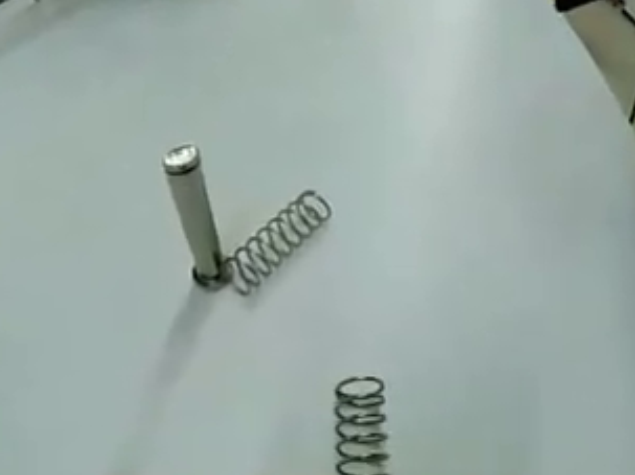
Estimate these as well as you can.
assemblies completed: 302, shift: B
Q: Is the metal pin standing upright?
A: Yes, the metal pin is standing upright.
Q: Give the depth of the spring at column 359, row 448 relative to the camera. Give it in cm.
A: 12.3
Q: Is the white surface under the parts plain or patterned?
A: Plain
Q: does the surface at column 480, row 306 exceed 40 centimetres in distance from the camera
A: no
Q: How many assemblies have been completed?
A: 302 assemblies
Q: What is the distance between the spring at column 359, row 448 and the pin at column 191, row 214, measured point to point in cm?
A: 9.2
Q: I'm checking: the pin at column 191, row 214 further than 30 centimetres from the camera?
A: no
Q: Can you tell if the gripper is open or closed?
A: No, its jaws aren't clearly visible
